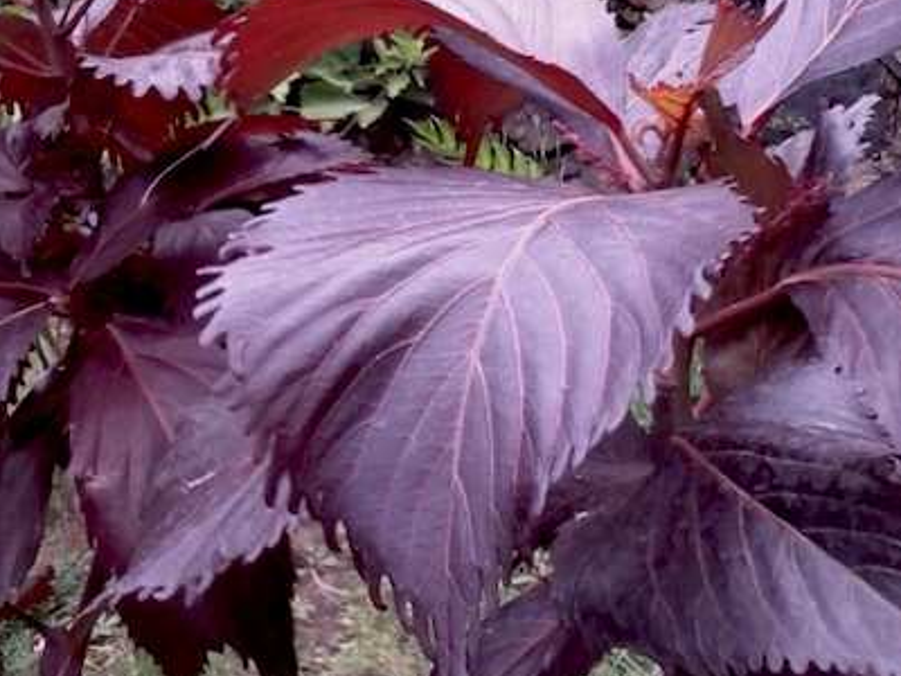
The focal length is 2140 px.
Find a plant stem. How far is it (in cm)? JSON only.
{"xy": [674, 390], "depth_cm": 81.7}
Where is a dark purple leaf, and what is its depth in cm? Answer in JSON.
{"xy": [456, 354], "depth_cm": 68.0}
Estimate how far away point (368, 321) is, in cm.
68.1
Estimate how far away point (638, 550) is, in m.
0.747
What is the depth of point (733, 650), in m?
0.709
